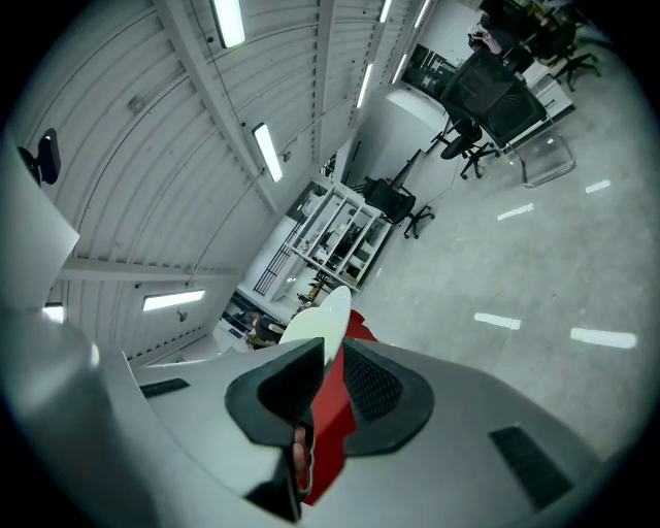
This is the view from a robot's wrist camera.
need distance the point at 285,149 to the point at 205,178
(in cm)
162.3 centimetres
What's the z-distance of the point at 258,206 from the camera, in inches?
118.8 inches
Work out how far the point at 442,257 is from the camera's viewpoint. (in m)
1.422 metres
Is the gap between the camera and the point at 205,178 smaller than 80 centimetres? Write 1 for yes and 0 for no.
0
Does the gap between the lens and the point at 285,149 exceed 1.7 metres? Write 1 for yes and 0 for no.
1
